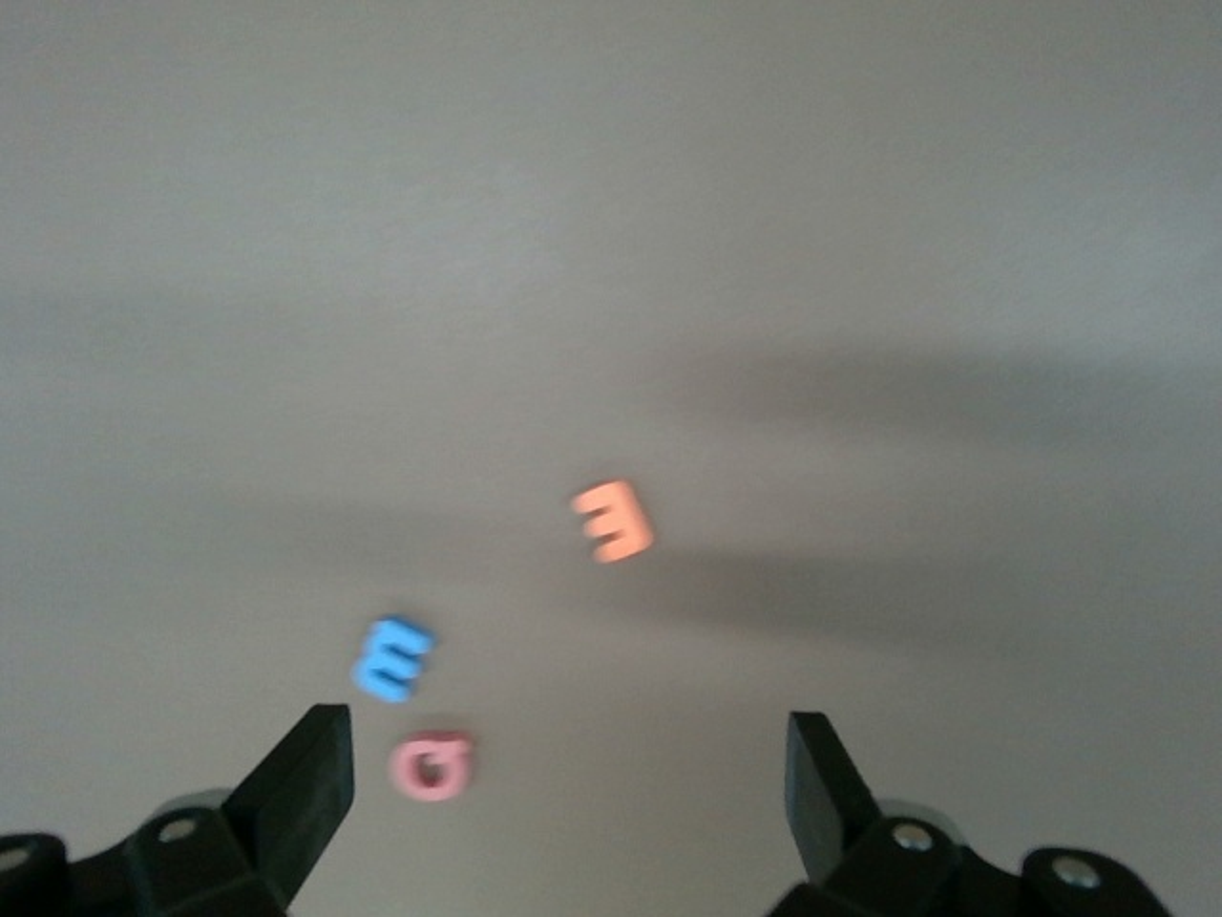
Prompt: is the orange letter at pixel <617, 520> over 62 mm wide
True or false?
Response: false

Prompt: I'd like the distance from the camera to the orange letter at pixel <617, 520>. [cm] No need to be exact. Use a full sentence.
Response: Looking through the camera, the orange letter at pixel <617, 520> is about 31 cm away.

